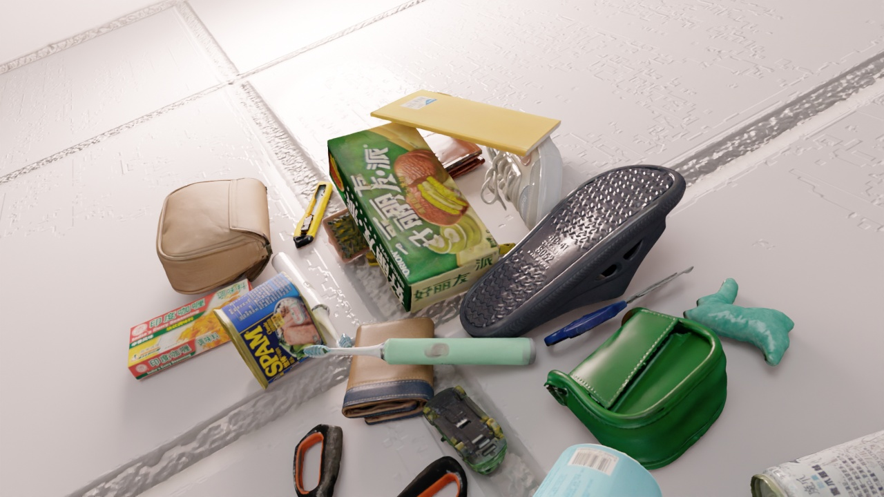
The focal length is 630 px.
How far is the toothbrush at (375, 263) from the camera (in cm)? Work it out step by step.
Edges: (366, 258), (510, 250)
Actual size parallel to the image plane: about 17.7 cm
Apparent size = sqrt((510 - 366)^2 + (258 - 250)^2) = 144 px
Distance from the camera = focal length * actual size / apparent size = 630 * 17.7 / 144 = 77.4 cm
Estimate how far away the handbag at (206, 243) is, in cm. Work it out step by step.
Edges: (155, 242), (271, 242)
Actual size parallel to the image plane: about 15.8 cm
Apparent size = 271 - 155 = 116 px
Distance from the camera = focal length * actual size / apparent size = 630 * 15.8 / 116 = 85.8 cm
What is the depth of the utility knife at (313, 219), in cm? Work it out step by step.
Edges: (328, 182), (297, 248)
Actual size parallel to the image plane: about 10.6 cm
Apparent size = sqrt((328 - 297)^2 + (248 - 182)^2) = 73 px
Distance from the camera = focal length * actual size / apparent size = 630 * 10.6 / 73 = 91.5 cm
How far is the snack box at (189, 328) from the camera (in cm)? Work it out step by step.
Edges: (129, 341), (251, 288)
Actual size parallel to the image plane: about 16.4 cm
Apparent size = sqrt((251 - 129)^2 + (341 - 288)^2) = 133 px
Distance from the camera = focal length * actual size / apparent size = 630 * 16.4 / 133 = 77.7 cm
